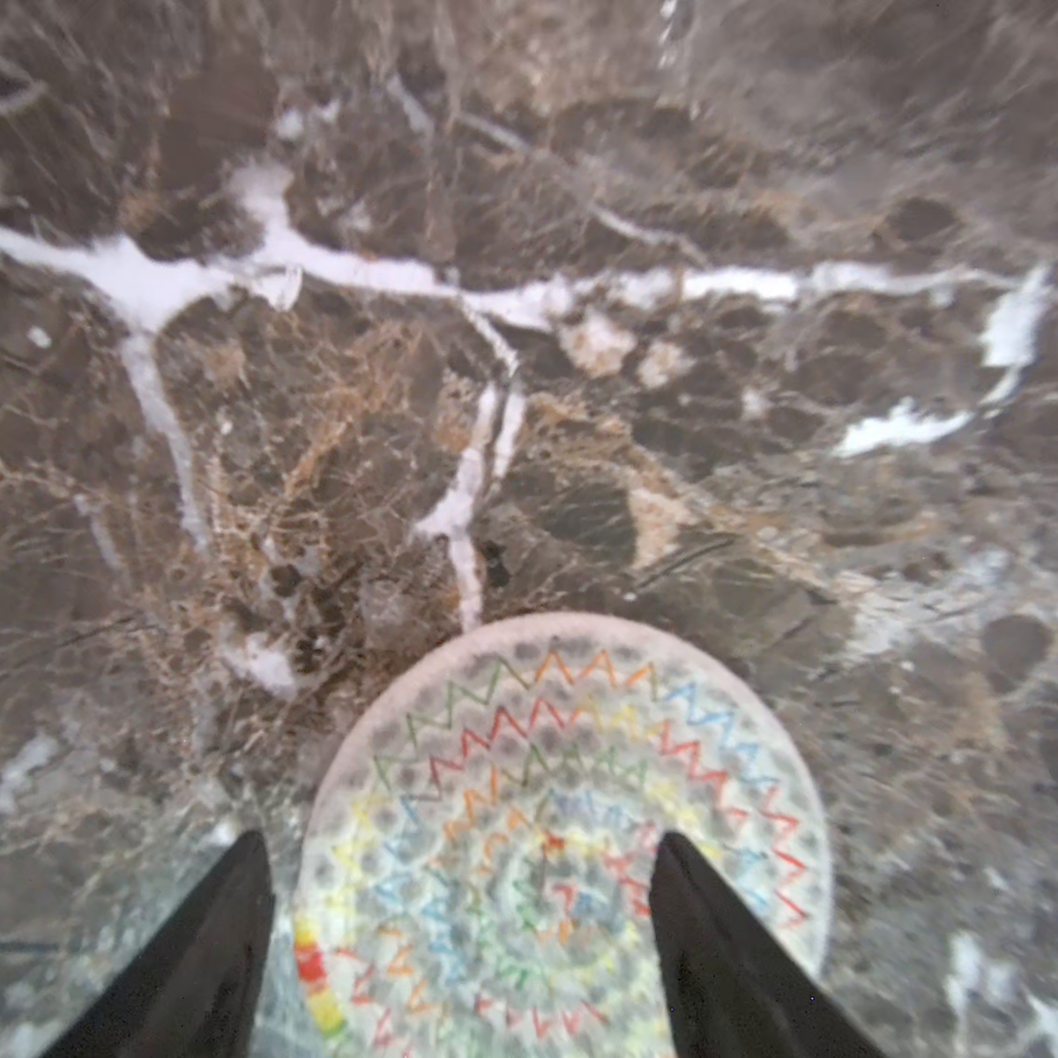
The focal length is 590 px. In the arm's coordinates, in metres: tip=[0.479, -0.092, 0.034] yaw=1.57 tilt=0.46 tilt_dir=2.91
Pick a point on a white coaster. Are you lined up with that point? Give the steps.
White coaster: at (564, 736)
Going straight down, the gripper lands at: (442, 819)
Gap right in the image ≈ 0.023 m
Gap up in the image ≈ 0.014 m
Image right, in the arm's axes = (cos(yaw), sin(yaw)) = (cos(1.57), sin(1.57)) = (0.001, 1.000)
Image up, in the arm's axes = (-sin(yaw), cos(yaw)) = (-1.000, 0.001)
Move = gap right × image right + gap up × image up = 0.023 × (0.001, 1.000) + 0.014 × (-1.000, 0.001) = (-0.014, 0.023) m
New position = tip + move = (0.479, -0.092) + (-0.014, 0.023) = (0.465, -0.069) m
Distance to move = √((-0.014)² + 0.023²) = 0.027 m
Lined up (within 0.02 m)? 0.027 ≥ 0.02, so no
